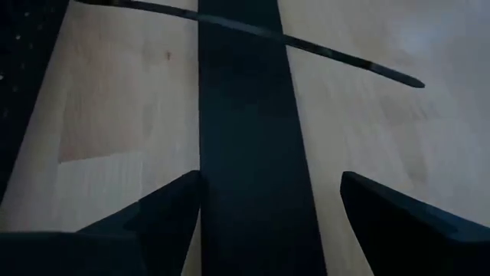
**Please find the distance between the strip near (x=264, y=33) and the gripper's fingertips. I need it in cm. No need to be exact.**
8 centimeters

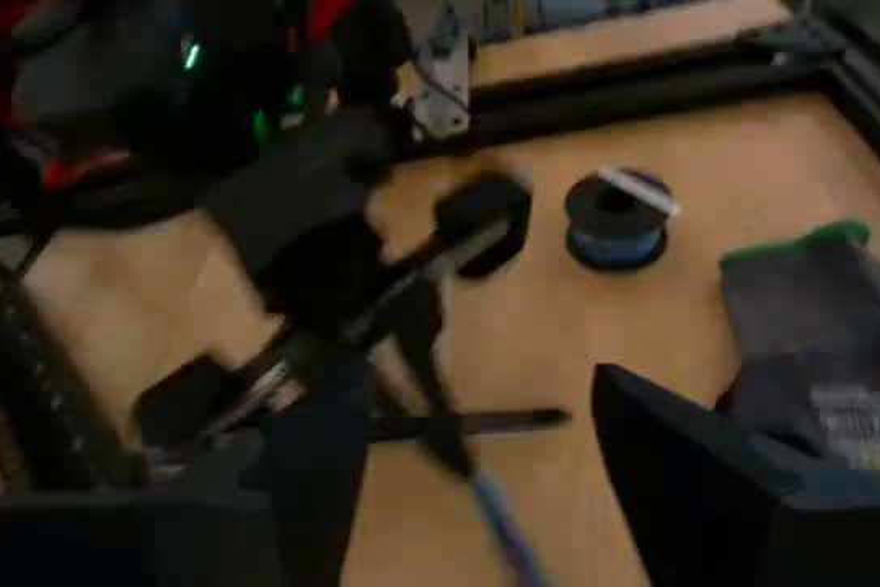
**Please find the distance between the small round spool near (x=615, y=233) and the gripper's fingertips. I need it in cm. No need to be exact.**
25 centimeters

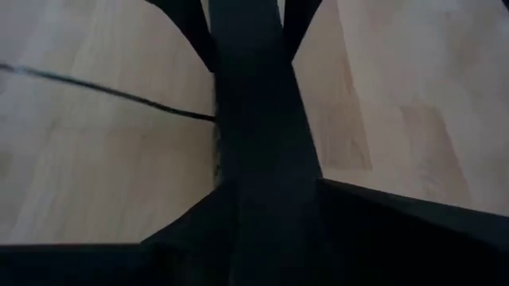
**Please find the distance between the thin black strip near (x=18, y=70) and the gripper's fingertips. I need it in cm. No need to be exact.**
24 centimeters

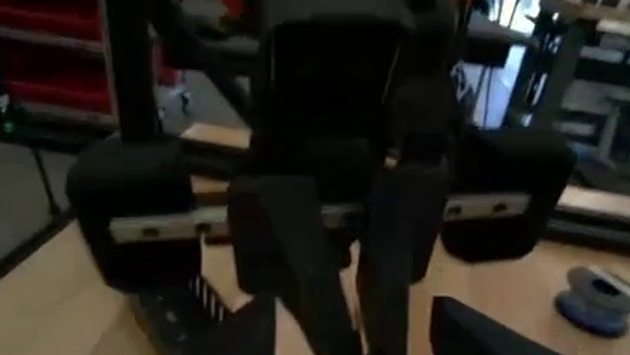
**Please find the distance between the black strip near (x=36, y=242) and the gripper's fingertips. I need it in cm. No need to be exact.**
44 centimeters

